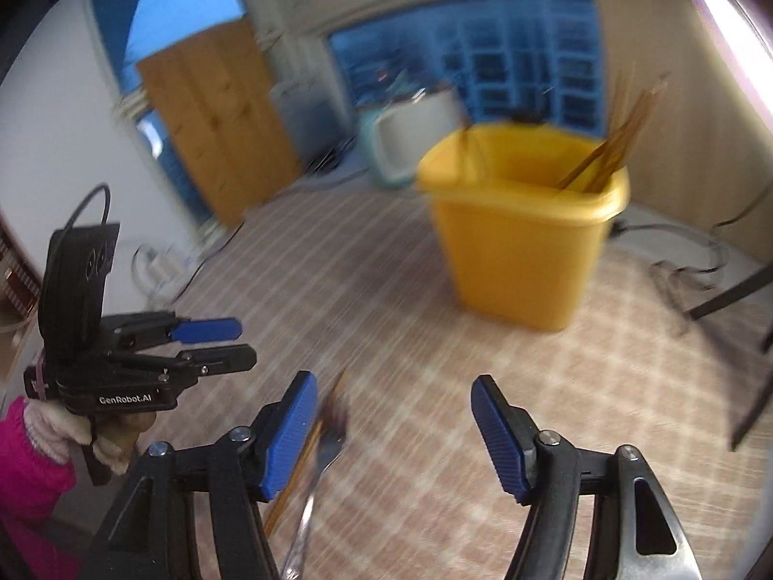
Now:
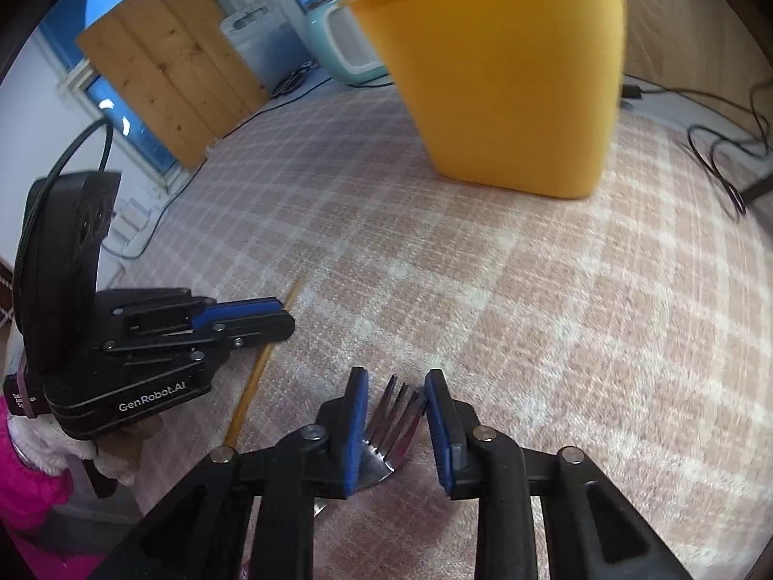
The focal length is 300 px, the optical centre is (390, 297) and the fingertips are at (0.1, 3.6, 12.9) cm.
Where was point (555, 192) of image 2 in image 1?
[540, 327]
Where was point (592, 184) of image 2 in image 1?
[567, 322]
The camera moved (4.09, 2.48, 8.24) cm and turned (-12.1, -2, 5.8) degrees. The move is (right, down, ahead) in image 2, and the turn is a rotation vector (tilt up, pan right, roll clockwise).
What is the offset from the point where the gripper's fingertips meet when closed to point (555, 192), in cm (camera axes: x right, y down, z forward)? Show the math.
Same point in image 1: (540, 327)
Lens distortion: too large to triangulate
Estimated depth ~ 15.0 cm
Right of the camera ~ 9.7 cm
Down from the camera ~ -6.2 cm
Offset = (right, down, depth) - fingertips = (9.7, -6.2, 15.0) - (0.1, 3.6, 12.9) = (9.6, -9.8, 2.1) cm
Is that point where the fingertips would close? no
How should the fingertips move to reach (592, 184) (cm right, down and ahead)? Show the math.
Same point in image 1: (567, 322)
Lens distortion: too large to triangulate
Estimated depth ~ 13.8 cm
Right of the camera ~ 11.9 cm
Down from the camera ~ -6.7 cm
Offset = (right, down, depth) - fingertips = (11.9, -6.7, 13.8) - (0.1, 3.6, 12.9) = (11.8, -10.3, 0.9) cm
Is that point where the fingertips would close? no
